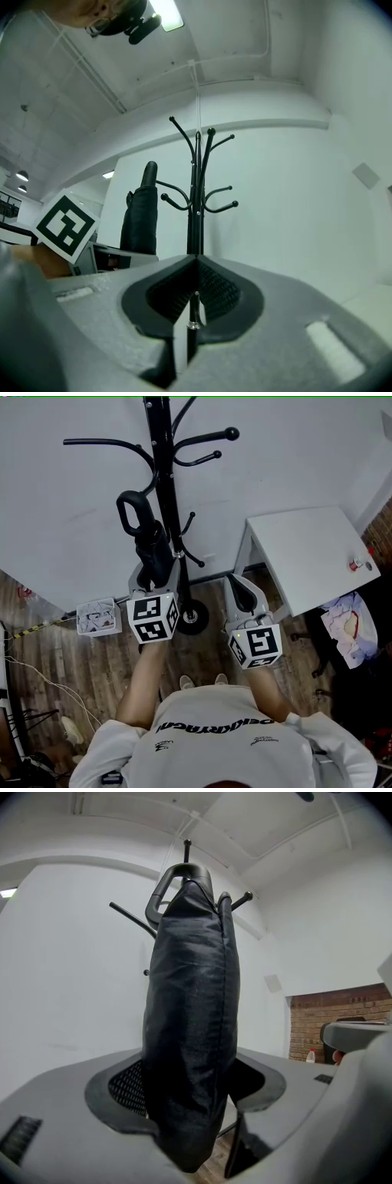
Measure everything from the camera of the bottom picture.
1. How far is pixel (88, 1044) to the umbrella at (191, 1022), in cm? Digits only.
59.3
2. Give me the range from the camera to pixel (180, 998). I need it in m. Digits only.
0.063
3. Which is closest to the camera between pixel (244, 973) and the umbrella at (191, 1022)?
umbrella at (191, 1022)
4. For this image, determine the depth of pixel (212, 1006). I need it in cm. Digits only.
6.3
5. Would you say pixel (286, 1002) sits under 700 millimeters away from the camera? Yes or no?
no
